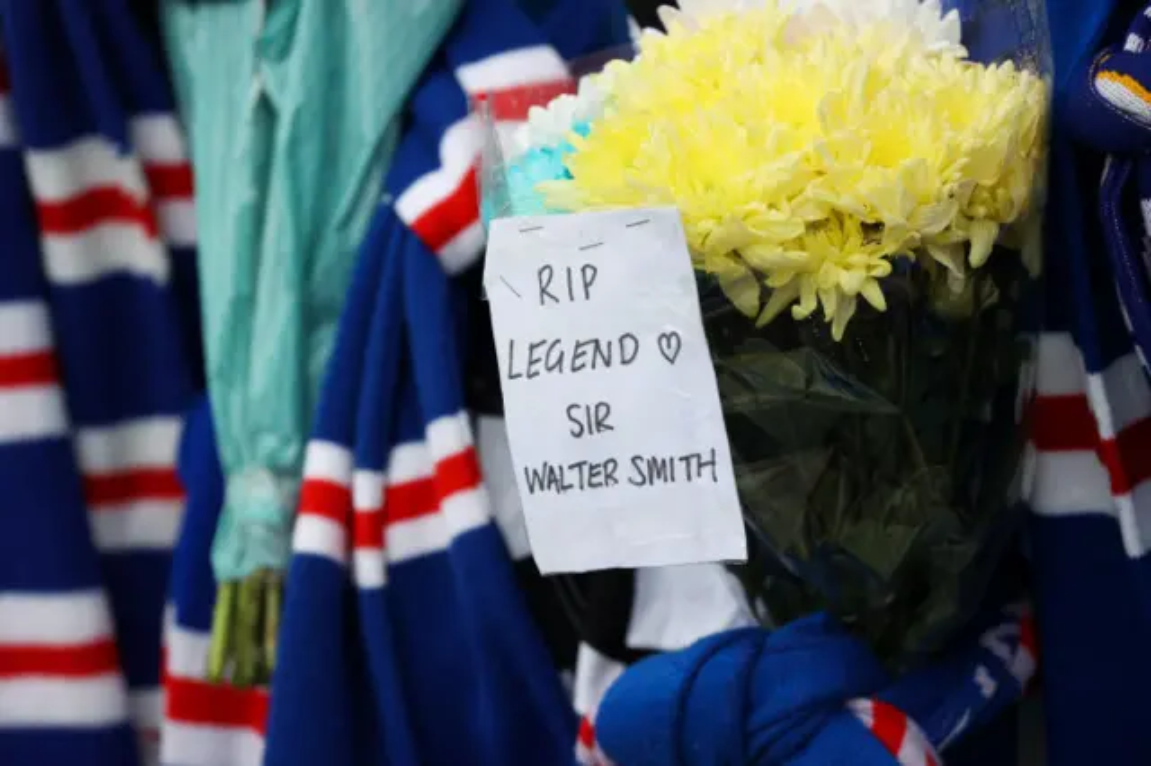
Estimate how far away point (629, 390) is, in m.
1.407
